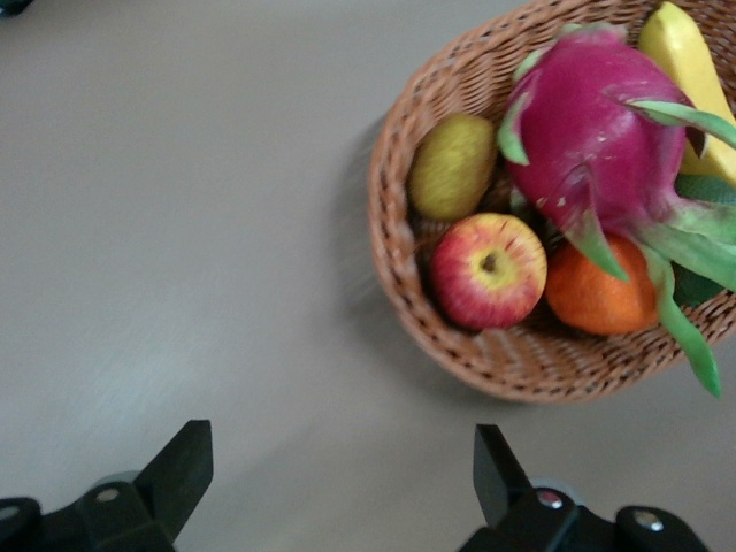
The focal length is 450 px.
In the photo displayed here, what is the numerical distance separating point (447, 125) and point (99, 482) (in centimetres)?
32.9

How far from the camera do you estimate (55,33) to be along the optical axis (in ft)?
0.995

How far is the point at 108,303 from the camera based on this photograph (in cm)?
30.7

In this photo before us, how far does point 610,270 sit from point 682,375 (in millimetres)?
186

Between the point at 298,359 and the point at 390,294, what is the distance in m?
0.100

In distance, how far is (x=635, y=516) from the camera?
0.320 feet

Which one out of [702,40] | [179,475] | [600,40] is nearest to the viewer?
[179,475]

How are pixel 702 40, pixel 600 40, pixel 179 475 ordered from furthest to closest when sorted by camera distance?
pixel 702 40 → pixel 600 40 → pixel 179 475

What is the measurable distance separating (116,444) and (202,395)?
68 millimetres

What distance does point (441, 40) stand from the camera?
331 millimetres

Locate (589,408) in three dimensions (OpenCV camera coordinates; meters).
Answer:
(0.169, 0.099, 0.344)

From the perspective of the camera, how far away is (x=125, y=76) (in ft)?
1.011

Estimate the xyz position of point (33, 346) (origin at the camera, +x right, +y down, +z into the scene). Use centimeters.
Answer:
(-23.1, 4.5, 30.3)

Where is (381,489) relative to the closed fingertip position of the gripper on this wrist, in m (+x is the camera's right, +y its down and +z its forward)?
(0.017, 0.092, 0.163)

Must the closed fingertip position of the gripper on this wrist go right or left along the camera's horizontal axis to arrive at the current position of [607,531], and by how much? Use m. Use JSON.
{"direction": "right", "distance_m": 0.064}

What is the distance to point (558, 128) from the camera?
242 millimetres

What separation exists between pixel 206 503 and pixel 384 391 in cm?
14.9

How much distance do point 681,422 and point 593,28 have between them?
30.0 centimetres

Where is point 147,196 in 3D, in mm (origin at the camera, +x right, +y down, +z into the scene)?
(-157, -59, 310)

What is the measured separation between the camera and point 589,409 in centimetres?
34.4

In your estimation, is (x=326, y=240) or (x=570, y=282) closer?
(x=570, y=282)

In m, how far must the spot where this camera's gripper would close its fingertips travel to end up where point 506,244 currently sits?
0.154

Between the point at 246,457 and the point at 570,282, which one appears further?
the point at 246,457

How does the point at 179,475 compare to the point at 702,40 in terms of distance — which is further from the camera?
the point at 702,40

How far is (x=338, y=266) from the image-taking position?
324 millimetres

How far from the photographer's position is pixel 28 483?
0.303 metres

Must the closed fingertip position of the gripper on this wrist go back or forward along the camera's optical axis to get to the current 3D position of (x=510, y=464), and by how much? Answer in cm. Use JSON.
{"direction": "back", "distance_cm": 4.1}
